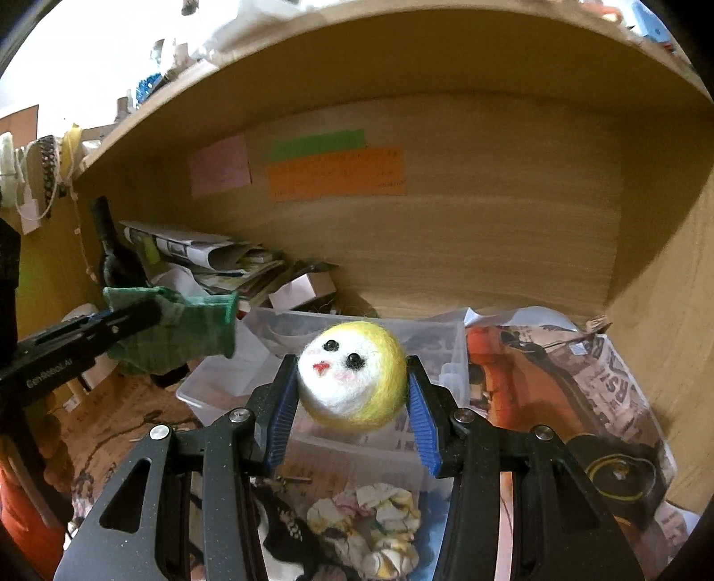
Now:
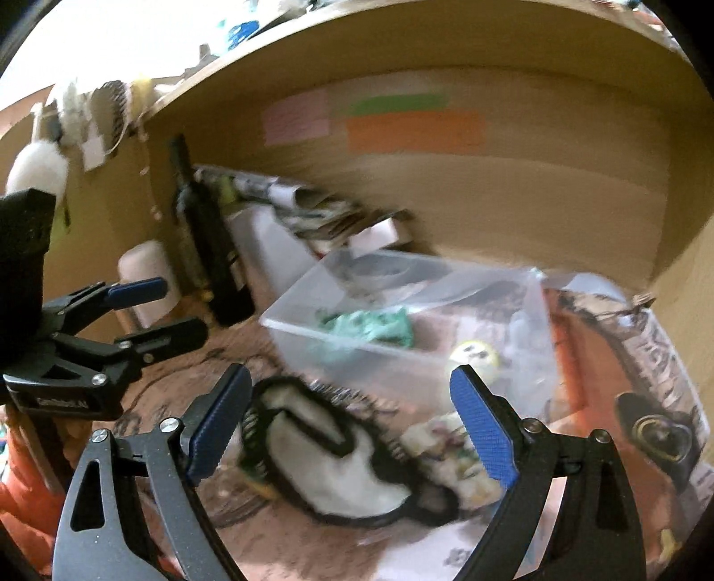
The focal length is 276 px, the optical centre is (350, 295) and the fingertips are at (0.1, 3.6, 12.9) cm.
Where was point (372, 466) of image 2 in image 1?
[268, 545]
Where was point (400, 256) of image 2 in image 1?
[316, 316]
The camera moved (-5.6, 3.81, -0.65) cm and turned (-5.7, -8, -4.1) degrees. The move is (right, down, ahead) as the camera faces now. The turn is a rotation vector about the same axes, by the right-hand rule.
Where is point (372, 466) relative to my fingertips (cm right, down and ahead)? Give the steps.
Match in image 1: (268, 545)
Lens distortion: too large to triangulate
Estimated depth ≈ 14.1 cm
Right of the camera ≈ 1.3 cm
Down from the camera ≈ 10.2 cm
From the fingertips = (right, down, depth) - fingertips = (1.3, 10.2, 14.1) - (0.1, 3.6, 12.9) = (1.2, 6.6, 1.2) cm
Is that point where the fingertips would close? no
